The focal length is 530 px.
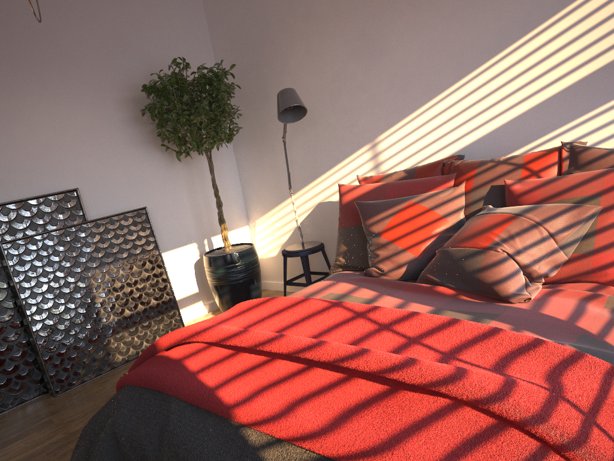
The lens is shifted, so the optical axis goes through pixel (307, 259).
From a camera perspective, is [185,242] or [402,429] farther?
[185,242]

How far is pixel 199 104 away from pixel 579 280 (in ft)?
8.56

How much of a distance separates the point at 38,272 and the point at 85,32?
1.73 m

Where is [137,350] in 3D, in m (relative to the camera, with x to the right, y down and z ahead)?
(-1.21, 0.64, 3.78)

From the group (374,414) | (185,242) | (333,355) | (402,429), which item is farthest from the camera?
(185,242)

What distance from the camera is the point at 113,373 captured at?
359 centimetres

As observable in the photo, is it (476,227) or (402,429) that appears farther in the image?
(476,227)

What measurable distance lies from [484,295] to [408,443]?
1.05m

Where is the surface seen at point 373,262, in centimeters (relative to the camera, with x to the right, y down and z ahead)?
(35, 1, 281)

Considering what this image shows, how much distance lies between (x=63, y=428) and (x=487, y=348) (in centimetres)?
237

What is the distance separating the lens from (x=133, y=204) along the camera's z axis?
4.04m

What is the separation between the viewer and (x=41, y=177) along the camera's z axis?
3548mm

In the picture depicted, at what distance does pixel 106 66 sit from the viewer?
3.86 metres

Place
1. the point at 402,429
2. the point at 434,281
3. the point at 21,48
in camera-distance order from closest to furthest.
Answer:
the point at 402,429
the point at 434,281
the point at 21,48

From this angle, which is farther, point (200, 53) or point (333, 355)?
point (200, 53)

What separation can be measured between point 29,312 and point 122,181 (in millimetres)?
1177

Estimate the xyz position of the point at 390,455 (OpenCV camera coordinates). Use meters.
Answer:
(0.21, 0.48, 1.31)

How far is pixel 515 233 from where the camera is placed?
2227 mm

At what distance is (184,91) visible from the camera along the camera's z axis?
381cm

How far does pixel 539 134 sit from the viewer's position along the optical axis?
2966 millimetres

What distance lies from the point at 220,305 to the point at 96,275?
99 centimetres

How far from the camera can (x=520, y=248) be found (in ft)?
7.17

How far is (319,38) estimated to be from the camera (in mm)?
3763
